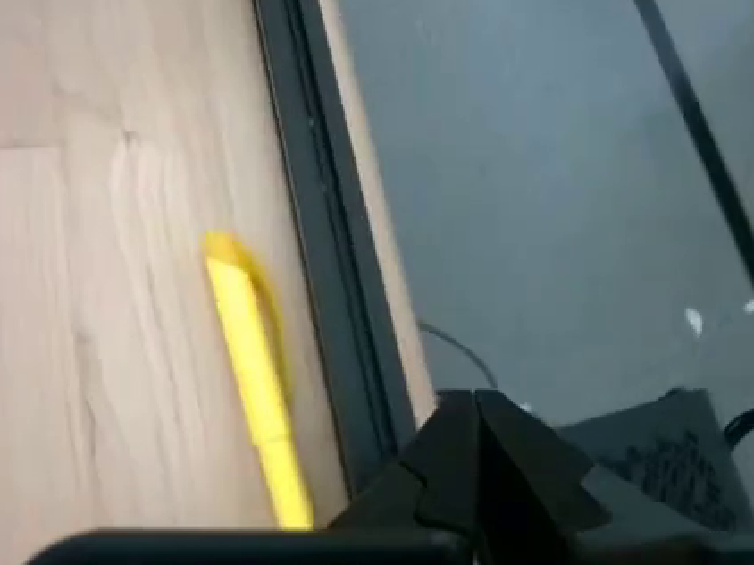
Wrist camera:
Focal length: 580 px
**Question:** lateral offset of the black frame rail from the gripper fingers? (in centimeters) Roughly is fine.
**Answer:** Close to 4 cm to the left.

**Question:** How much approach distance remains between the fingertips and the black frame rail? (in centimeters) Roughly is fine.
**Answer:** Estimated 7 cm.

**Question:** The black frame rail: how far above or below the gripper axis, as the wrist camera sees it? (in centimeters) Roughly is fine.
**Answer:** Nudge it 1 cm up.

